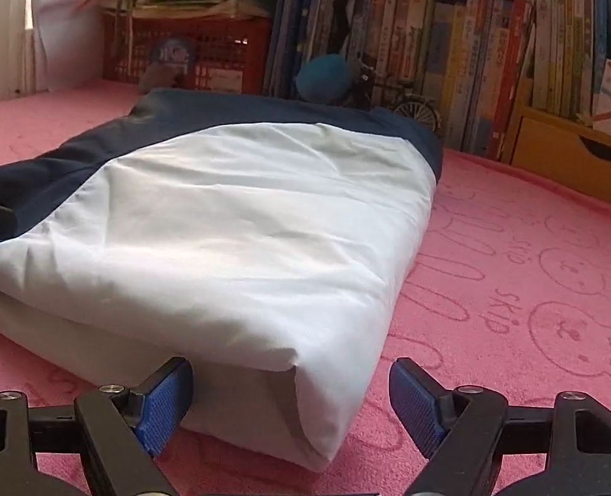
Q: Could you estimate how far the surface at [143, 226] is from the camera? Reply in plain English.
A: Roughly 200 mm.
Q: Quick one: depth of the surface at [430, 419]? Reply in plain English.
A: I'd say 98 mm.
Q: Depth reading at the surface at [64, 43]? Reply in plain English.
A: I'd say 712 mm.
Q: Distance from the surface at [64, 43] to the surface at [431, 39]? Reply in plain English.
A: roughly 624 mm
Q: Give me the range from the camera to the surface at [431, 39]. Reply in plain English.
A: Roughly 596 mm from the viewpoint.
